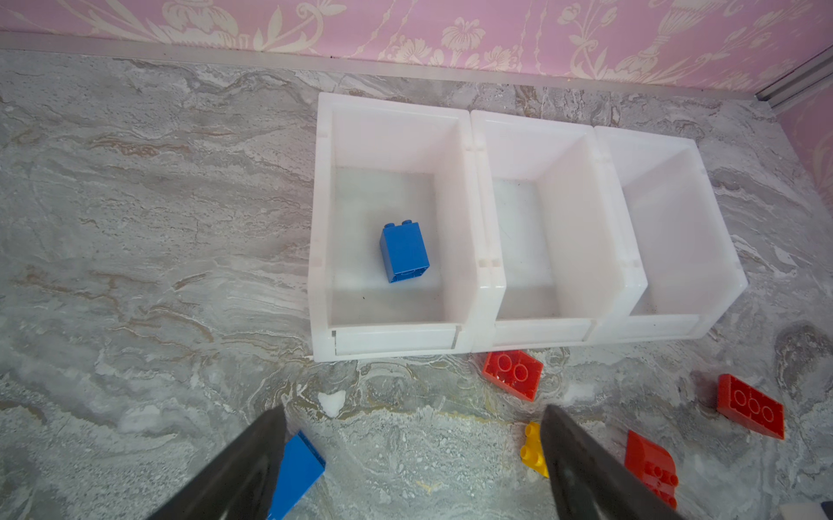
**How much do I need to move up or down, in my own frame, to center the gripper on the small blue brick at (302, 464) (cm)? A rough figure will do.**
down: 13

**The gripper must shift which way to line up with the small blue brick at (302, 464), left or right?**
left

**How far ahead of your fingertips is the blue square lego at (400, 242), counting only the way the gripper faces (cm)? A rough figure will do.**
16

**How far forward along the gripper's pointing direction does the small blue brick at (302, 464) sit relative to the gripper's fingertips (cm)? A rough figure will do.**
6

